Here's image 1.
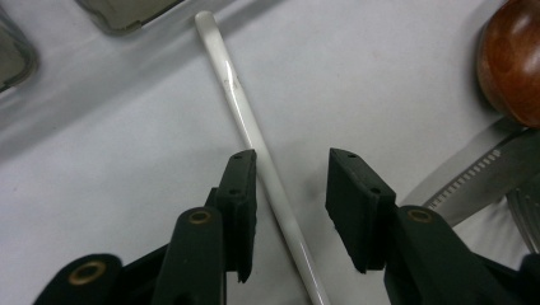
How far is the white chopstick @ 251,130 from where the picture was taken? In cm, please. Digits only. 11.5
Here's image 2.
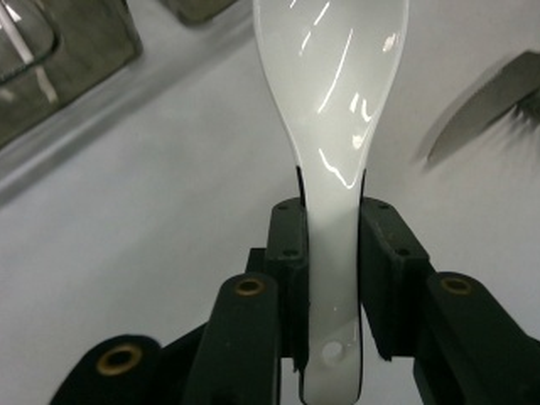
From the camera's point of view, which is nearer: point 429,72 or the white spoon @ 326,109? white spoon @ 326,109
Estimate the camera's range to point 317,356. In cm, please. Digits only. 9.2
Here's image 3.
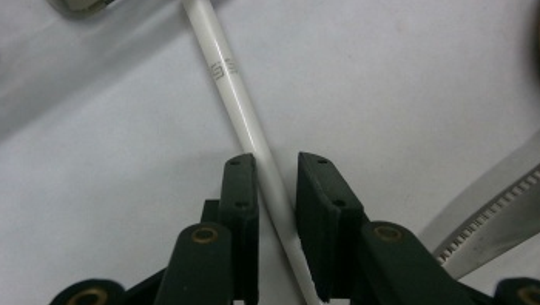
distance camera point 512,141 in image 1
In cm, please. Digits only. 12.2
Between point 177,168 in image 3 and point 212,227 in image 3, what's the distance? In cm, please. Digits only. 5.4
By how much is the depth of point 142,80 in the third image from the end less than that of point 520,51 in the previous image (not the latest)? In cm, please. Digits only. 9.8
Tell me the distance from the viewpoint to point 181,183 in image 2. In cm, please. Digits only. 17.4
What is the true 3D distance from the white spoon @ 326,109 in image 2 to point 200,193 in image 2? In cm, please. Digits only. 9.9
